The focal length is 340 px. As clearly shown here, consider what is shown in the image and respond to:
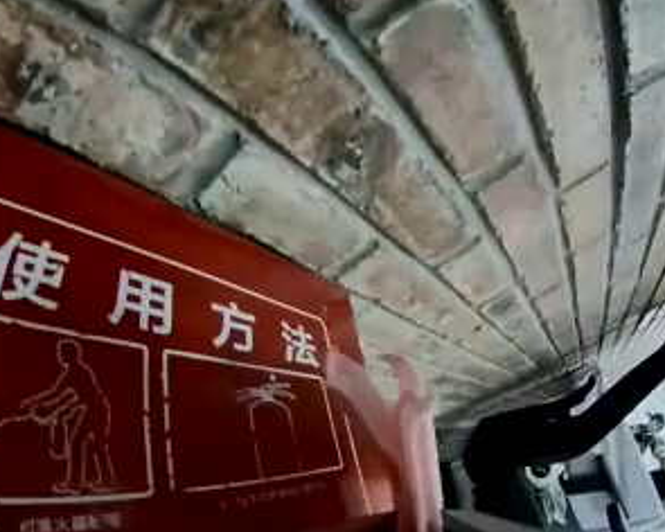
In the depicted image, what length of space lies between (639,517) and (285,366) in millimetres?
1361

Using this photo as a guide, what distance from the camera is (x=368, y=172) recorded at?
0.642 ft

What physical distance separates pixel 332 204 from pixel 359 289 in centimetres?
9.8

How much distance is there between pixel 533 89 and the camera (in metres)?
0.17

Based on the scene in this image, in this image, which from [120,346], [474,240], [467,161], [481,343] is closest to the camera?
[120,346]

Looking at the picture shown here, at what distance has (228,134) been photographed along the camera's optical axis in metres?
0.16

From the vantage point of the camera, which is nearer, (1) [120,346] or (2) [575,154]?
(1) [120,346]

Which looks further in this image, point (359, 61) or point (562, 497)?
point (562, 497)

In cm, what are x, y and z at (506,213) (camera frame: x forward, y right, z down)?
(24.6, 13.1, -4.6)

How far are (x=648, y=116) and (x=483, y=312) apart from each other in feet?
0.88

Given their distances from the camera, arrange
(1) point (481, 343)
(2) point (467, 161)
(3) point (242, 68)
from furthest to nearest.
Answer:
(1) point (481, 343)
(2) point (467, 161)
(3) point (242, 68)

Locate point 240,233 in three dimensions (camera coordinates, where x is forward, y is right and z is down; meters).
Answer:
(0.210, -0.055, -0.020)

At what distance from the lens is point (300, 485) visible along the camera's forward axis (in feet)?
0.40

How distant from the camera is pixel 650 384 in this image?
464mm

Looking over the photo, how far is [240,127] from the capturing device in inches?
6.31

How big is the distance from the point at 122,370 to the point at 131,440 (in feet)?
0.07

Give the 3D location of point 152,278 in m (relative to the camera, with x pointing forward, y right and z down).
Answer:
(0.127, -0.068, 0.003)

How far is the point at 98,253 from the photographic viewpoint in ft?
0.37

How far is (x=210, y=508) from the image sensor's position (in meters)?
0.09

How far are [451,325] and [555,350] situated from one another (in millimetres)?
458

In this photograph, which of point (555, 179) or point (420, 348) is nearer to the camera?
point (555, 179)

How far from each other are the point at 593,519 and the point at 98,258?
1.42 m

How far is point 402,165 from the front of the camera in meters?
0.20
